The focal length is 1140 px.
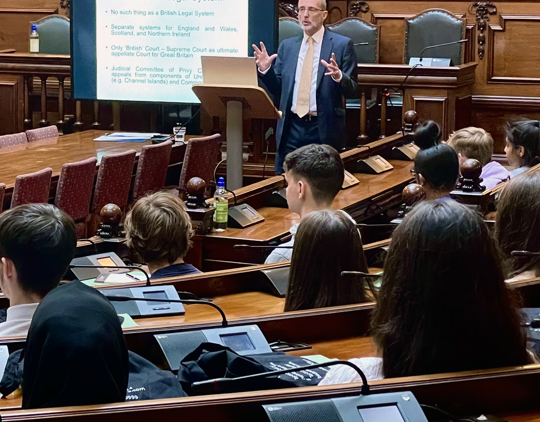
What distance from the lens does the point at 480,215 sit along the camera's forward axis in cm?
239

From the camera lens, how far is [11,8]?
9428 mm

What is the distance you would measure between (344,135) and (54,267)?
165 inches

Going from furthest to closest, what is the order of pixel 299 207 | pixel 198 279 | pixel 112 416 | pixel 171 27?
pixel 171 27 > pixel 299 207 > pixel 198 279 > pixel 112 416

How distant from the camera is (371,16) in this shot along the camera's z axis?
8456 mm

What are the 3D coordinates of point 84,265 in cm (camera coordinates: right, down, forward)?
(-60, 17, 365)

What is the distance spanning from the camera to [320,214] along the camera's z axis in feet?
9.28

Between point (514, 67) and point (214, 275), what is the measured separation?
17.5ft

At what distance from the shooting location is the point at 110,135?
7758 mm

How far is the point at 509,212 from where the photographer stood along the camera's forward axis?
346cm

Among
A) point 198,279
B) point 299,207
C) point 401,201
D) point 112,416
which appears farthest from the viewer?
point 401,201

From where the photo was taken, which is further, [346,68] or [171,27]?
[171,27]

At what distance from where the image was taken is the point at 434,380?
2.13 m

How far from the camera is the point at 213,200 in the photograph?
14.6 feet

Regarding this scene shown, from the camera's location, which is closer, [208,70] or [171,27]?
[208,70]

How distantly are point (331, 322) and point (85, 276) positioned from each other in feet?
3.58

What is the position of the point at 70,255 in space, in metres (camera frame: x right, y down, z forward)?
(-0.44, 0.10, 2.48)

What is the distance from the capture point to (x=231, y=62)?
227 inches

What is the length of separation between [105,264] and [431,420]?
5.88 feet

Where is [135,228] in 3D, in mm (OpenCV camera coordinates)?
(-413, 52, 3484)

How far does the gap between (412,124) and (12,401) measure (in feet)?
16.7

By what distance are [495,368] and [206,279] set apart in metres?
1.27

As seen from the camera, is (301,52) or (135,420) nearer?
(135,420)
